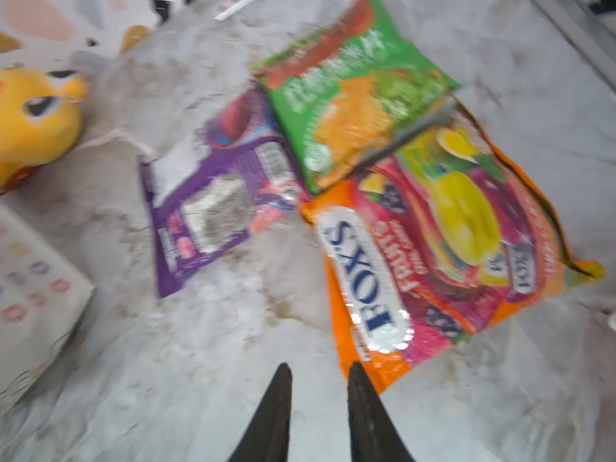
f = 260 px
| camera depth of the green packet located at (355, 92) | 195 millimeters |
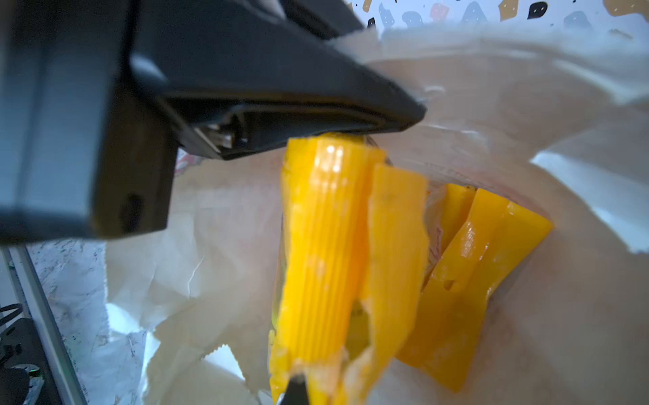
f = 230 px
| camera depth of point (119, 380) | 277 millimeters |
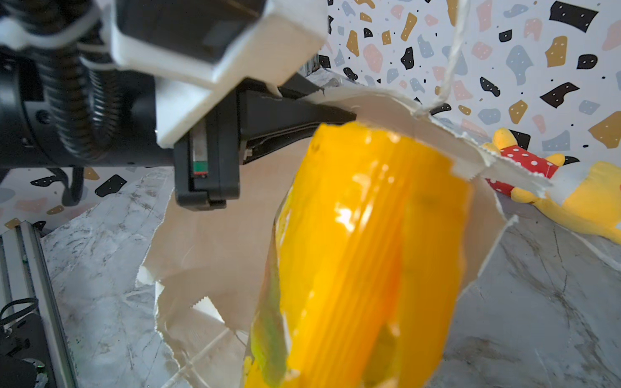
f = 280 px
| camera depth of point (607, 115) | 414 millimeters |
